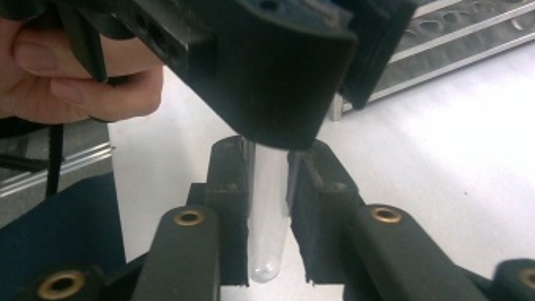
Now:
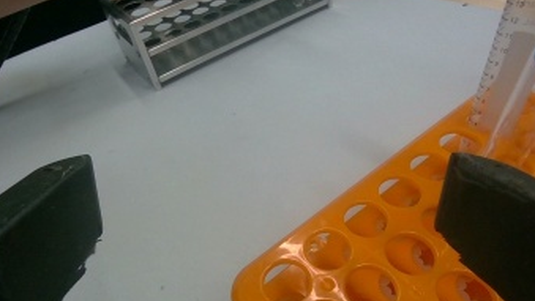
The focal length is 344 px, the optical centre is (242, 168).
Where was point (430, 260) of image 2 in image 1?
out of view
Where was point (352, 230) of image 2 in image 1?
out of view
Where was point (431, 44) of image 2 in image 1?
out of view
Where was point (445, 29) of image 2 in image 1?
out of view
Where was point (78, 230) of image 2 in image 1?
on the gripper
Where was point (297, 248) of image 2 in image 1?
out of view
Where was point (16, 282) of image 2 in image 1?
on the gripper
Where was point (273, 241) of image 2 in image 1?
out of view
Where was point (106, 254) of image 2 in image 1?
out of view
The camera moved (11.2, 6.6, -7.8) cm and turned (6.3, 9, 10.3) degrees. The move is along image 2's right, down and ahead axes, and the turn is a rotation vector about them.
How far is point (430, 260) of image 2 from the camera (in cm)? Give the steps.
In image 1: out of view, so can't triangulate
Depth ~ 13.5 cm
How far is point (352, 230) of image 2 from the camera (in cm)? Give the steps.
In image 1: out of view, so can't triangulate
Depth ~ 14.9 cm
